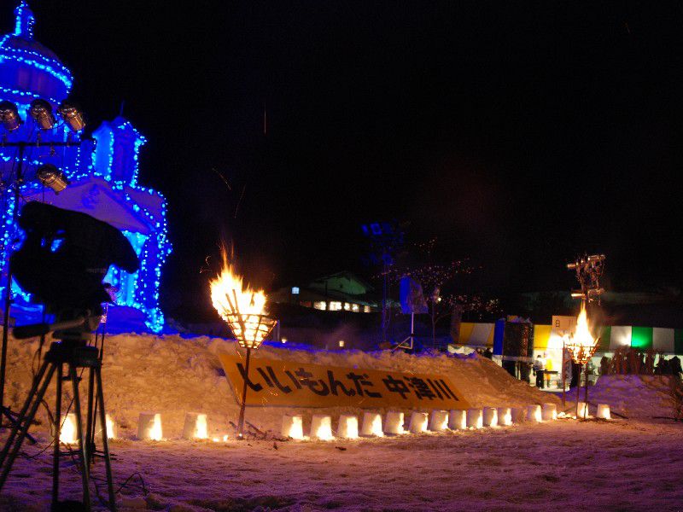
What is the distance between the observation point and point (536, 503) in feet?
19.8

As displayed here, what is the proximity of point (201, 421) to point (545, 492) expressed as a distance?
4942 millimetres

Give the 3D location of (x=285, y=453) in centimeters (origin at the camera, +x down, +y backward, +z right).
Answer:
(275, -845, -78)

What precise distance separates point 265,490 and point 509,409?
30.3ft

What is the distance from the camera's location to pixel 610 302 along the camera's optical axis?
4456 centimetres

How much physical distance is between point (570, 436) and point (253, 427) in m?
6.40

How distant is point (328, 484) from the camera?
6.47 m

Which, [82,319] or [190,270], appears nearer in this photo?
[82,319]

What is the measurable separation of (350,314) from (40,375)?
40534 millimetres

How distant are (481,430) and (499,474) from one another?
5.10 metres

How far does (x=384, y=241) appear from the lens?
34.7 metres

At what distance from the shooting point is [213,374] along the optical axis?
11406 mm

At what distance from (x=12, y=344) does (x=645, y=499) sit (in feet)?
31.8

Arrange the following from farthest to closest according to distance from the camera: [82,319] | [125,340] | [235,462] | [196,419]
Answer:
[125,340] > [196,419] > [235,462] > [82,319]

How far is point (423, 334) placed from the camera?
43.4 metres

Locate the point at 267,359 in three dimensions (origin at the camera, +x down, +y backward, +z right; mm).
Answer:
(2051, -12008, -1460)

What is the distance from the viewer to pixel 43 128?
31.1ft

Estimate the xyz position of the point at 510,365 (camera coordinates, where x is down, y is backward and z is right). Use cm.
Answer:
(428, -2369, 661)

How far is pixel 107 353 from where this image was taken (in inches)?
428

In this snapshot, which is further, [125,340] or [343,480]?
[125,340]

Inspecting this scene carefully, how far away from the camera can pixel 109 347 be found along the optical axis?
1107 centimetres

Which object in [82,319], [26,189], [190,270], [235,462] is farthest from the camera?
[190,270]

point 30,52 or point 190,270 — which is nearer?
point 30,52
